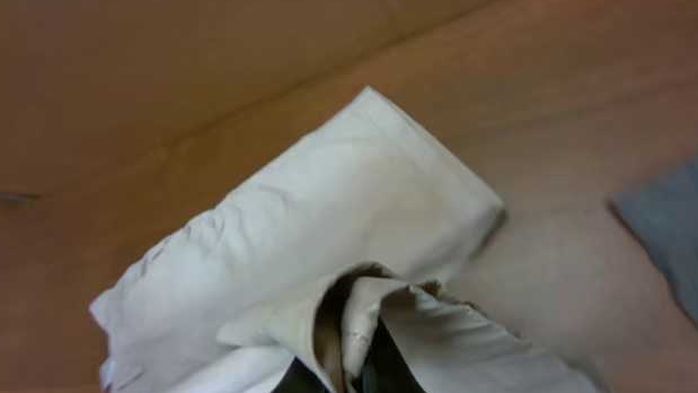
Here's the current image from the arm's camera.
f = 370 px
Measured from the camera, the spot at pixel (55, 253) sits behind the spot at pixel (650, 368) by 43 centimeters.
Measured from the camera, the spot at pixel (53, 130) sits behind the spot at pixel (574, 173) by 24 centimeters.
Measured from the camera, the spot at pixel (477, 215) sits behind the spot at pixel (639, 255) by 7 centimeters.
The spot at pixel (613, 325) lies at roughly 28 centimeters from the camera.
